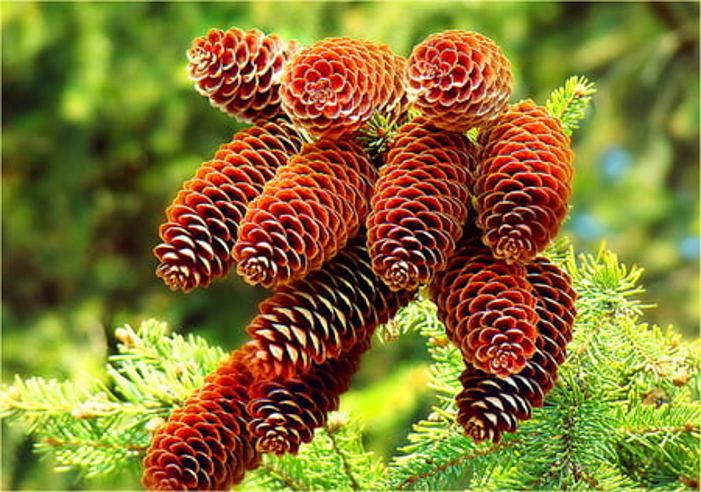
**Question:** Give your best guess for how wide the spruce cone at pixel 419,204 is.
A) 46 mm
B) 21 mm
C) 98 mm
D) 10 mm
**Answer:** A)

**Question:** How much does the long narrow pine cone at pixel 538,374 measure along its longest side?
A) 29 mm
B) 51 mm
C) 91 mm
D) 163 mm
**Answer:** C)

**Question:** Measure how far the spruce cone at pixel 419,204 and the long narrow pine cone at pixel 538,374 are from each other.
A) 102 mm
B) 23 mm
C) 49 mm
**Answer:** A)

